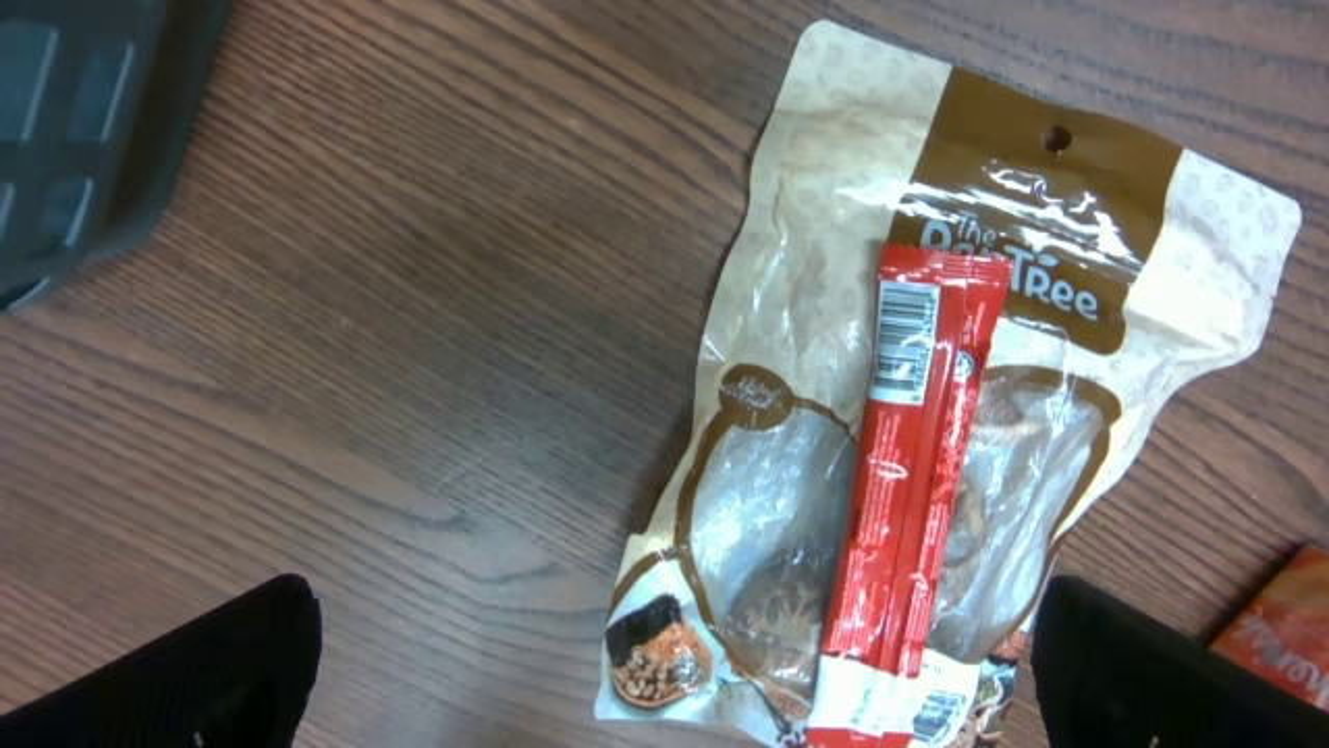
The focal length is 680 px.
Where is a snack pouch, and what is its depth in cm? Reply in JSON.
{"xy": [916, 156], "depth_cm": 18.6}
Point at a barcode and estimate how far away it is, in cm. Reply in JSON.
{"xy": [906, 308], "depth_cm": 17.8}
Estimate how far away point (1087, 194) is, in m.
0.18
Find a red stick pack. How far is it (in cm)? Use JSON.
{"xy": [943, 289], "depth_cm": 17.7}
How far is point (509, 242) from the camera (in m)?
0.21
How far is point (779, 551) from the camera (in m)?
0.22
